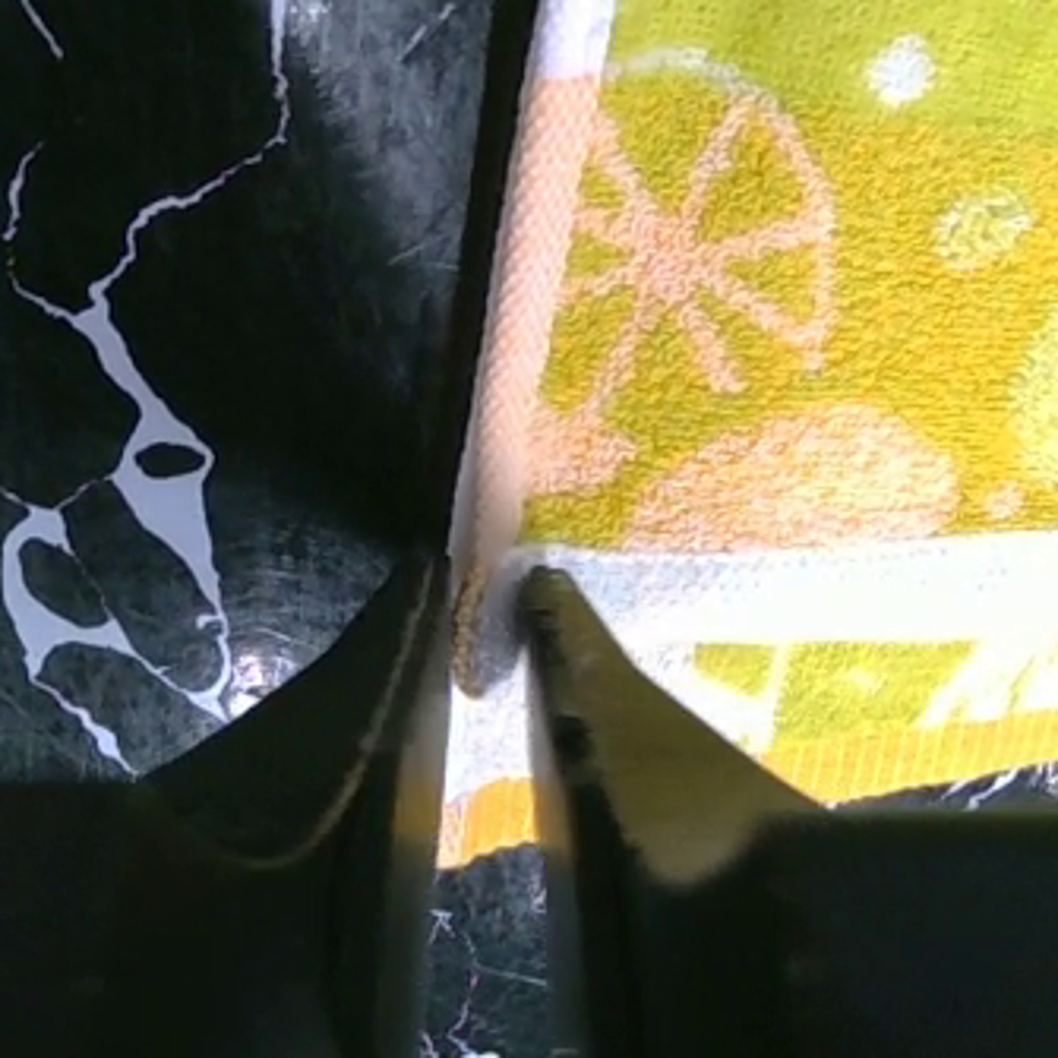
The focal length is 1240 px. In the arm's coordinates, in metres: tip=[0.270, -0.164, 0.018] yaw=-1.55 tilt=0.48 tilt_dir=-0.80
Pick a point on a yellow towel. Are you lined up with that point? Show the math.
Yellow towel: at (974, 273)
Spot straight below the gripper: (468, 573)
Gap right in the image ≈ 0.068 m
Gap up in the image ≈ 0.032 m
Image right, in the arm's axes = (cos(yaw), sin(yaw)) = (cos(-1.55), sin(-1.55)) = (0.021, -1.000)
Image up, in the arm's axes = (-sin(yaw), cos(yaw)) = (1.000, 0.021)
Move = gap right × image right + gap up × image up = 0.068 × (0.021, -1.000) + 0.032 × (1.000, 0.021) = (0.033, -0.067) m
Goal = tip + move = (0.270, -0.164) + (0.033, -0.067) = (0.303, -0.231) m
Distance to move = √(0.033² + (-0.067)²) = 0.075 m
Lined up (within 0.02 m)? 0.075 ≥ 0.02, so no
